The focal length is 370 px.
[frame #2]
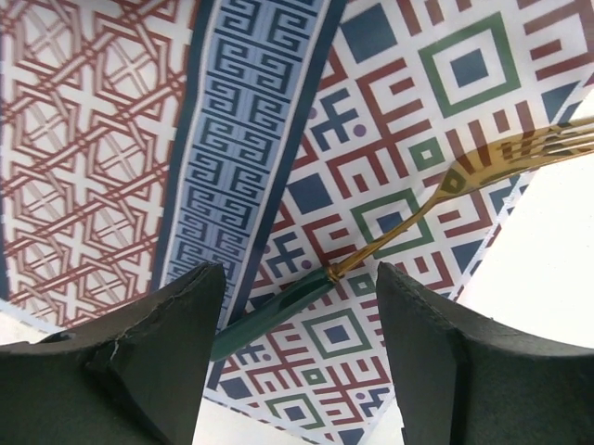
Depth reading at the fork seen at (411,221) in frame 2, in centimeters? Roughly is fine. 14 cm
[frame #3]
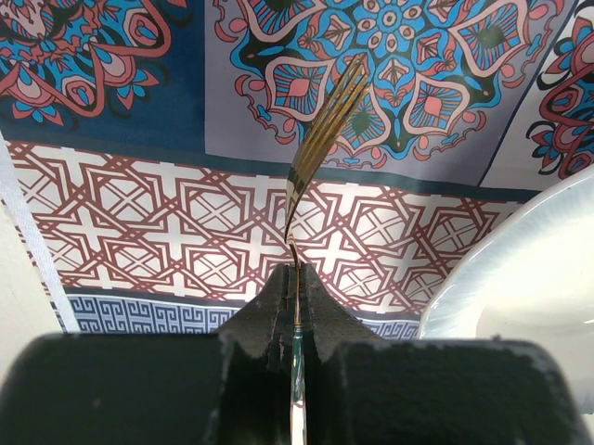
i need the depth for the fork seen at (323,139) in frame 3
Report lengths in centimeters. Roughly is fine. 12 cm
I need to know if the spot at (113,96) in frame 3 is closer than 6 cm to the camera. no
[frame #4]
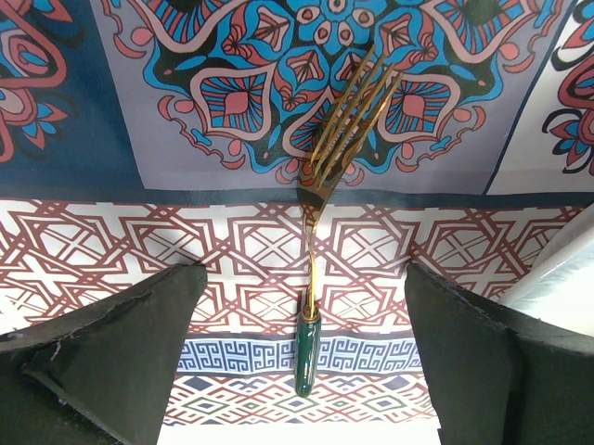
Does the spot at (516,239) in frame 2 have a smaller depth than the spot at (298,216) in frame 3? yes
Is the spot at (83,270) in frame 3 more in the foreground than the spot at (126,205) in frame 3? no
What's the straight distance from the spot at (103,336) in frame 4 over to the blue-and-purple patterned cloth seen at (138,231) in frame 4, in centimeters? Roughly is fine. 6 cm
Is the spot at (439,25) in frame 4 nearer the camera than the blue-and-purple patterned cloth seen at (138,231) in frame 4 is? yes
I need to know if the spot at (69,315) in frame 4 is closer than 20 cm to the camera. yes
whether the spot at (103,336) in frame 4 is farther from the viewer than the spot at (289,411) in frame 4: no
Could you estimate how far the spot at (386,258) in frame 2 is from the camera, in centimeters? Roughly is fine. 15 cm
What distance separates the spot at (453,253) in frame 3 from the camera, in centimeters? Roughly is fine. 18 cm
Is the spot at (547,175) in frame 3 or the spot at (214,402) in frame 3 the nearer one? the spot at (214,402) in frame 3
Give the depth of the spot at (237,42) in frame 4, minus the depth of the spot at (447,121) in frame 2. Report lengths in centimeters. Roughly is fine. -4 cm
